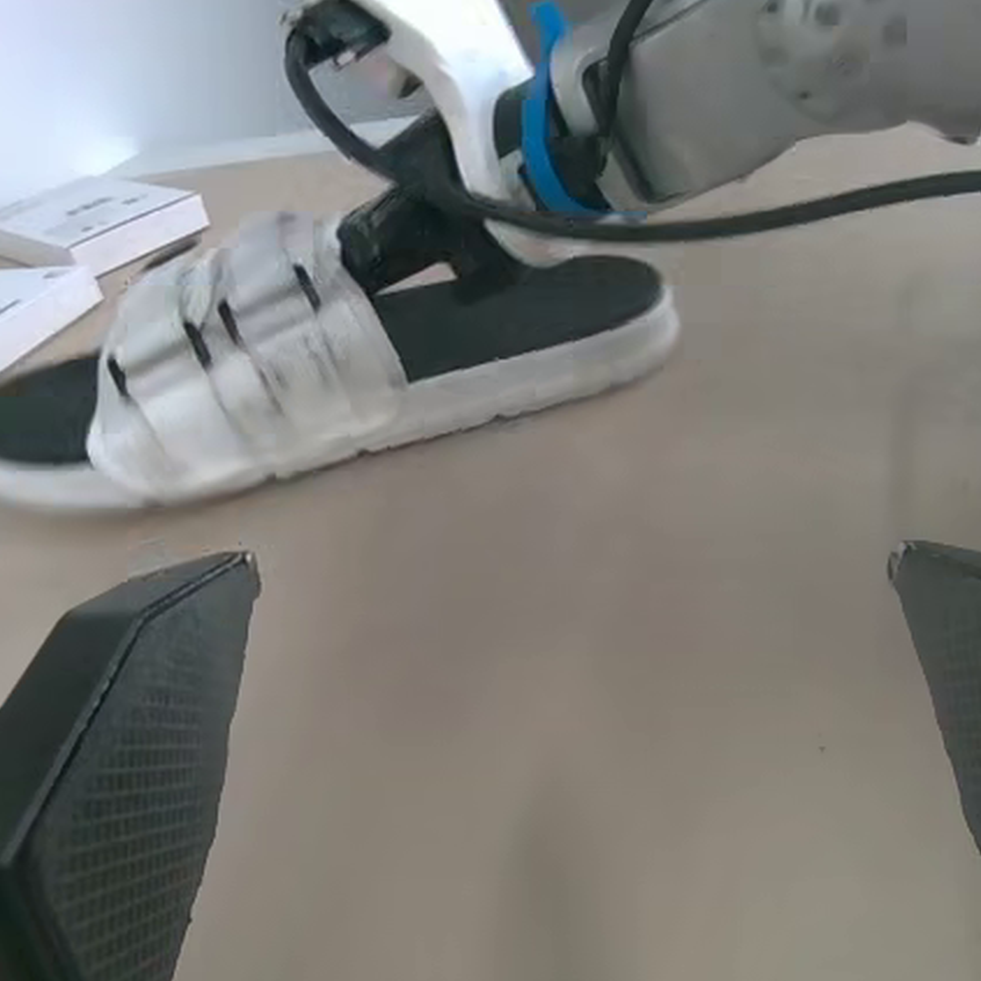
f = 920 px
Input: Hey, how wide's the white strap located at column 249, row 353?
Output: Somewhere near 9.9 centimetres.
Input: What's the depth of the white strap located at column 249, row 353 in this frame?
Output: 28.7 centimetres or so.
